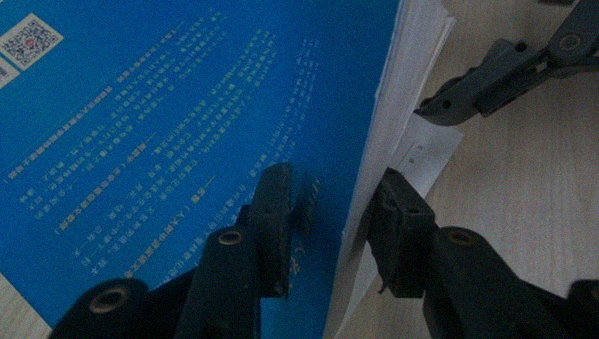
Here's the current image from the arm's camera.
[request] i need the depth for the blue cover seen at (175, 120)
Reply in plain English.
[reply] Along the camera's viewing axis, the blue cover seen at (175, 120) is 12.9 centimeters out.
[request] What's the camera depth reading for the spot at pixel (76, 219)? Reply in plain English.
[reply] The spot at pixel (76, 219) is at a depth of 10.6 centimeters.
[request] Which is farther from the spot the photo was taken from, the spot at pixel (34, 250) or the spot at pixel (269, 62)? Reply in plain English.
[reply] Seen from the camera, of the spot at pixel (34, 250) and the spot at pixel (269, 62) the further one is the spot at pixel (269, 62).
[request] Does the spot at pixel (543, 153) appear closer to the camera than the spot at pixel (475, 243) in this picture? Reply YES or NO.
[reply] NO
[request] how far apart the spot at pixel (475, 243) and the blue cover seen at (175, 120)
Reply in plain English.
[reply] From the spot at pixel (475, 243) to the blue cover seen at (175, 120) it is 11.6 centimeters.
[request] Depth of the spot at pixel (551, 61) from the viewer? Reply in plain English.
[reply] By my estimate, the spot at pixel (551, 61) is 10.9 centimeters from the camera.
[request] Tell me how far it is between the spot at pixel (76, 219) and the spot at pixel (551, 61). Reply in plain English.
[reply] Between the spot at pixel (76, 219) and the spot at pixel (551, 61), the distance is 17.7 centimeters.
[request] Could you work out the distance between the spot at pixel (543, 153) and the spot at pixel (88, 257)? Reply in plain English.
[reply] The spot at pixel (543, 153) and the spot at pixel (88, 257) sit about 21.9 centimeters from each other.
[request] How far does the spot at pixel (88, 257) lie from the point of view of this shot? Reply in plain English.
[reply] Looking through the camera, the spot at pixel (88, 257) is about 10.0 centimeters away.
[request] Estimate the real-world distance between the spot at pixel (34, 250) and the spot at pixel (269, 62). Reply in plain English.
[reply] The distance from the spot at pixel (34, 250) to the spot at pixel (269, 62) is 11.4 centimeters.
